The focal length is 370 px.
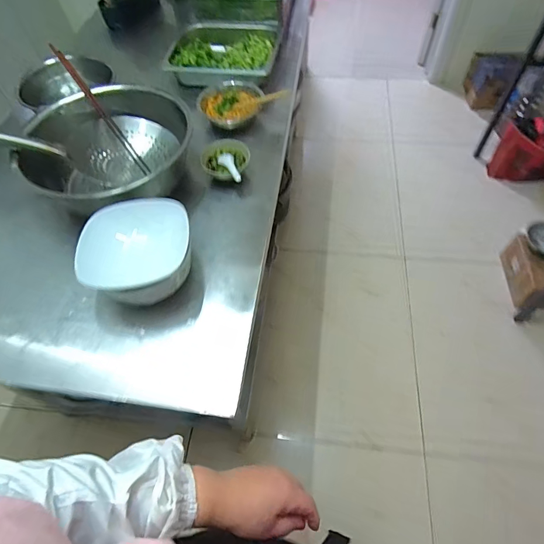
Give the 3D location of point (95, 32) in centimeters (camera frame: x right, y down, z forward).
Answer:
(-60.1, -81.6, 127.0)

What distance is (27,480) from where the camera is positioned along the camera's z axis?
0.953 ft

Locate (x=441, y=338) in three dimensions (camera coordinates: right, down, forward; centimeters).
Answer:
(66.9, 26.5, 147.3)

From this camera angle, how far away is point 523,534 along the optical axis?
4.097ft

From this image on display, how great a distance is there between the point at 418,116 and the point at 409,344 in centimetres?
159.0

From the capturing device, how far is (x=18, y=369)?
0.653 m

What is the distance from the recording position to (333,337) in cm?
143.2

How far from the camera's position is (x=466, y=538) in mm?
1293

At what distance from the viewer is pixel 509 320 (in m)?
1.407

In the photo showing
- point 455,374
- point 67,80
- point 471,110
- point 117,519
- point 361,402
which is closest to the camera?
point 117,519

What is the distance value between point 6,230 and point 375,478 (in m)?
1.183

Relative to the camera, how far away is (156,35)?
1471 millimetres

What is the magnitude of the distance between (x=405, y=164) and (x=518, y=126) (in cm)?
54.4

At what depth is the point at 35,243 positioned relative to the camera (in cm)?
77.3

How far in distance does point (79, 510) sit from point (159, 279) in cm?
36.8

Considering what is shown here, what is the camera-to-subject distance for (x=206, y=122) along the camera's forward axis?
100.5 cm

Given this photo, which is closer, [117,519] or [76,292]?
[117,519]

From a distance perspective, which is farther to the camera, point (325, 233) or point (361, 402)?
point (325, 233)

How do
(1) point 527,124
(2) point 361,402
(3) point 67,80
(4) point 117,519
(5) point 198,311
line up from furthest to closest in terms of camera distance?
(1) point 527,124, (2) point 361,402, (3) point 67,80, (5) point 198,311, (4) point 117,519

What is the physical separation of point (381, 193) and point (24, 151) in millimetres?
1523

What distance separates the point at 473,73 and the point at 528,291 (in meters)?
1.383

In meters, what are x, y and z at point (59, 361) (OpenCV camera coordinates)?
(-0.376, 0.158, 0.659)

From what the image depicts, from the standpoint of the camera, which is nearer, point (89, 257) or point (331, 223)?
point (89, 257)
